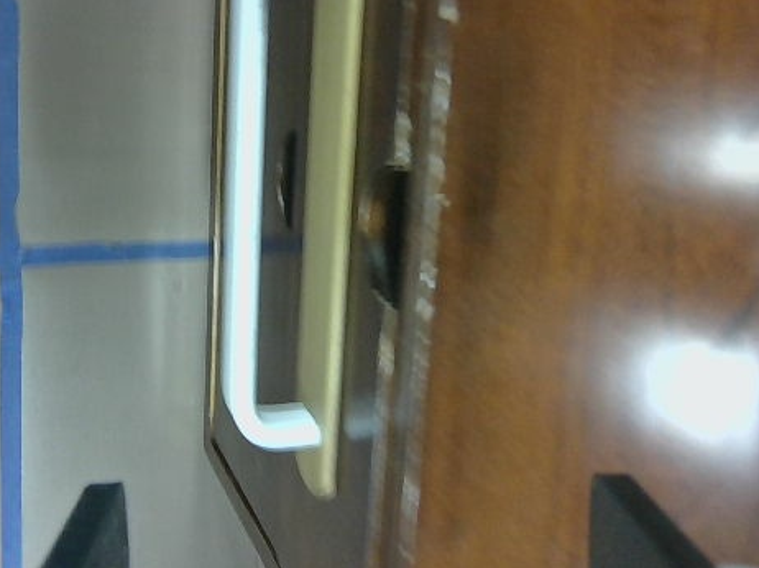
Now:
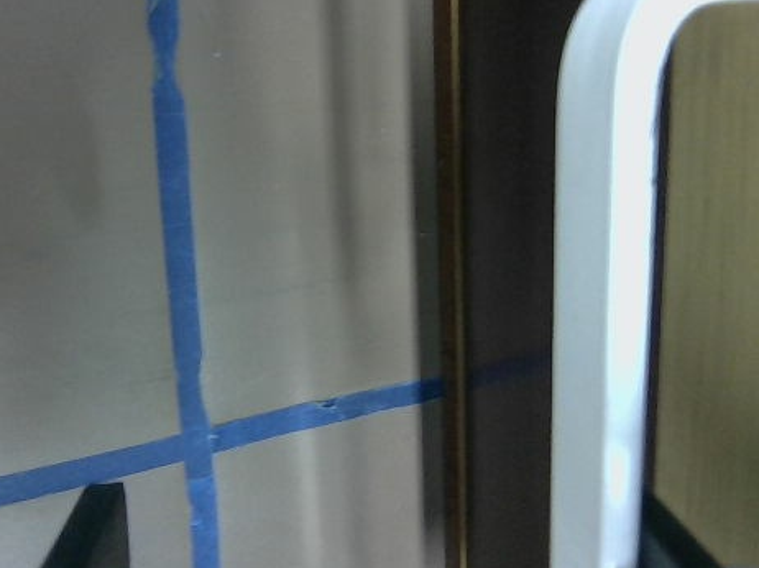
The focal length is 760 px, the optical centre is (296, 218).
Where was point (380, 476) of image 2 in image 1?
[155, 309]
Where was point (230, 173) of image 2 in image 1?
[50, 63]
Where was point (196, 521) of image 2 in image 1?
[6, 315]
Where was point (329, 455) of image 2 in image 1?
[115, 285]
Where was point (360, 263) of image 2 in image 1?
[148, 145]
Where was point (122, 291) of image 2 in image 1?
out of view
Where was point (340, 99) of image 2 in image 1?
[139, 21]
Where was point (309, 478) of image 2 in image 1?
[98, 299]
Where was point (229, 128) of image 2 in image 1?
[51, 30]
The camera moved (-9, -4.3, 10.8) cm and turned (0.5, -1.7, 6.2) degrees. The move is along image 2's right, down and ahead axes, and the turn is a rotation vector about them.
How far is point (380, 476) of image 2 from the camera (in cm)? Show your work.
Same point in image 1: (155, 309)
Lens distortion: small
Without the rotation = (155, 309) rotated by (-0.5, 1.7, -6.2) degrees = (189, 329)
Shift in x = 189 - 380 = -191 px
Pixels from centre = 189 - 296 = -107 px
Depth = (focal length * move right - pixels from centre * move ahead) / shift = (760 * (-9) - (-107) * 10.8) / (-191) = (-6840 - (-1155.6)) / (-191) = -5684.4 / (-191) = 29.8 cm
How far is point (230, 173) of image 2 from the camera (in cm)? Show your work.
Same point in image 1: (50, 63)
Lens distortion: small
Without the rotation = (50, 63) rotated by (-0.5, 1.7, -6.2) degrees = (60, 97)
Shift in x = 60 - 230 = -170 px
Pixels from centre = 60 - 296 = -236 px
Depth = (focal length * move right - pixels from centre * move ahead) / shift = (760 * (-9) - (-236) * 10.8) / (-170) = (-6840 - (-2548.8)) / (-170) = -4291.2 / (-170) = 25.2 cm
